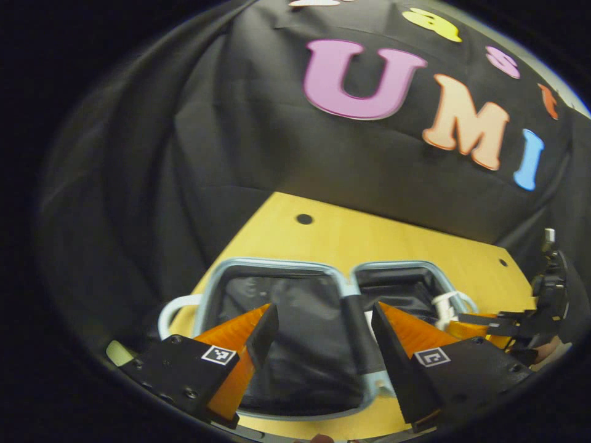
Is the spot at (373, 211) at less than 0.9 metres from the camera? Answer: Yes
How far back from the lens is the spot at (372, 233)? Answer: 0.557 metres from the camera.
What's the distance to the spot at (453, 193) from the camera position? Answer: Depth: 0.490 metres.
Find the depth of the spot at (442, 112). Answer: Estimated at 0.363 metres.
